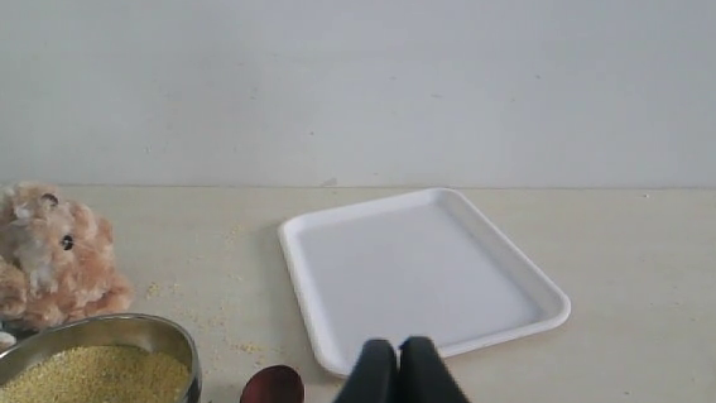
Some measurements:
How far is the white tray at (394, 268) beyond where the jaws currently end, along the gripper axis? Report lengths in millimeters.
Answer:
401
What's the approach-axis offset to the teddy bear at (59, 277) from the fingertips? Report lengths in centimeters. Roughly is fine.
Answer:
29
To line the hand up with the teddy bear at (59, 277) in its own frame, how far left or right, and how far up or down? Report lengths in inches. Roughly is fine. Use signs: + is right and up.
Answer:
[-9, -5]
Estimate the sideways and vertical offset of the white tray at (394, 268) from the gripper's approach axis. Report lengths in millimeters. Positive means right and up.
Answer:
[-1, -165]
